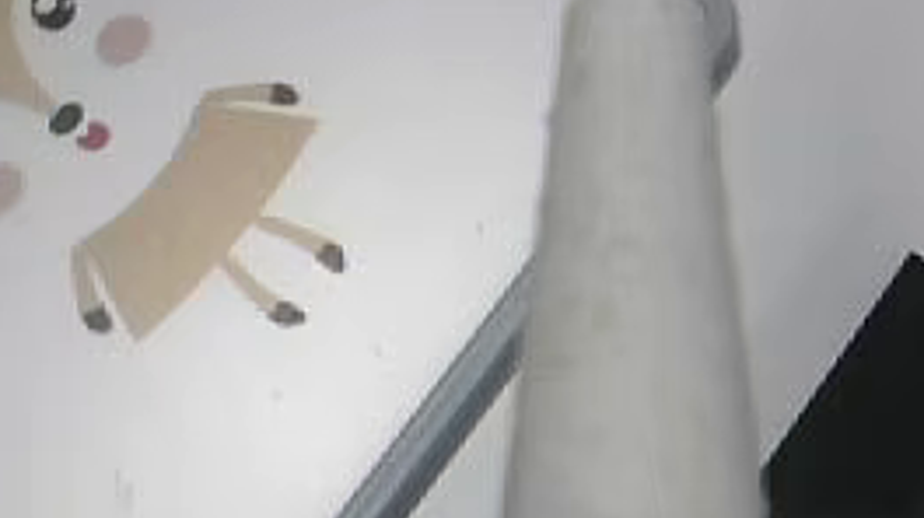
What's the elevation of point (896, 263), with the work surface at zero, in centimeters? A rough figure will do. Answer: 0
